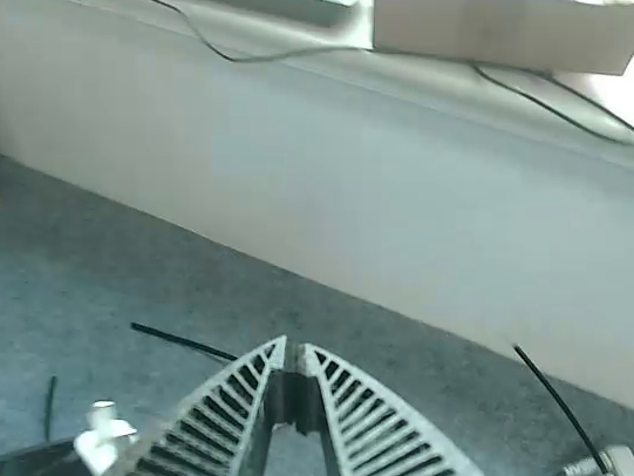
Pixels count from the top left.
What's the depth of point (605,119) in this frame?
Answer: about 33.8 centimetres
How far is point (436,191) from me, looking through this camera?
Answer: about 45.3 centimetres
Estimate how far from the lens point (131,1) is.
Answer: about 43.7 centimetres
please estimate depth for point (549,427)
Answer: about 47.1 centimetres
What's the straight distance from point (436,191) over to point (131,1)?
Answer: about 29.3 centimetres
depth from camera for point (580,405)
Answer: about 49.1 centimetres
